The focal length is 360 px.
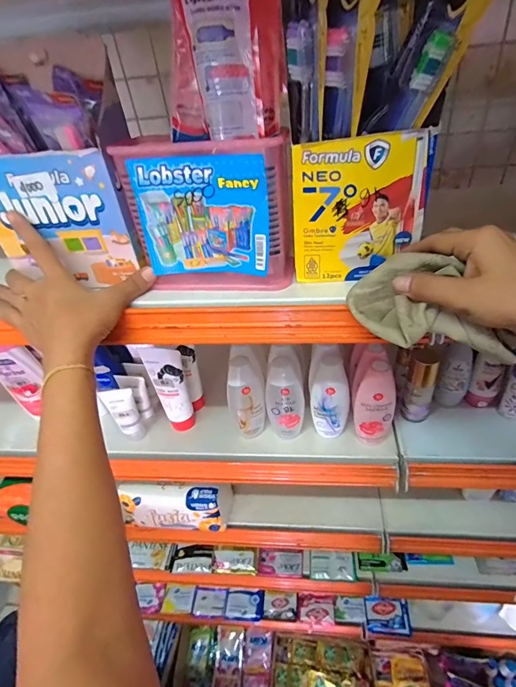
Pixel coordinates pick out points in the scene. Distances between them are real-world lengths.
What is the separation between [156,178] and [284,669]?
1516mm

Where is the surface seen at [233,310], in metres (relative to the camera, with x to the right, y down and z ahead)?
(-0.023, -0.030, 0.347)

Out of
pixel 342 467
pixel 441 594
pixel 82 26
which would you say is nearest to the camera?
pixel 342 467

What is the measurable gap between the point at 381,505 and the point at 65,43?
72.9cm

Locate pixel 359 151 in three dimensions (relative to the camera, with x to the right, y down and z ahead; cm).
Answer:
(7.9, -14.7, 28.3)

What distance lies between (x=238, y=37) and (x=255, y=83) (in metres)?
0.029

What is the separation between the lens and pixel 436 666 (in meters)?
1.156

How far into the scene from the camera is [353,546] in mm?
600

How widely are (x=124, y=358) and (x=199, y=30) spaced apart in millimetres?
414

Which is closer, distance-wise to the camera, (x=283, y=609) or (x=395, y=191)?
(x=395, y=191)

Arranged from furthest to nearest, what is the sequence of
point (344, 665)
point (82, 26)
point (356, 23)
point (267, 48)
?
point (344, 665) → point (82, 26) → point (267, 48) → point (356, 23)

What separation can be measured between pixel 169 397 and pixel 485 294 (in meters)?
0.406

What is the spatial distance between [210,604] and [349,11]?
122.4 centimetres

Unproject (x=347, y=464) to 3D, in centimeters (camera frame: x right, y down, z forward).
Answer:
(12.5, 17.0, 48.9)

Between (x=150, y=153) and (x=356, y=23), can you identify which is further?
(x=150, y=153)

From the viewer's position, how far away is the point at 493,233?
25.4cm

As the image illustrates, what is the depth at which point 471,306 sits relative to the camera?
0.250 metres

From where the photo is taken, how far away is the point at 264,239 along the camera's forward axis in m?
0.330

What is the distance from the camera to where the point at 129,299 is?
0.359m

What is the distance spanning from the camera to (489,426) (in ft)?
1.708

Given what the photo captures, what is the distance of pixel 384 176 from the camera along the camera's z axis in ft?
0.961

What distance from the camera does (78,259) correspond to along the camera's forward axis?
0.383 meters
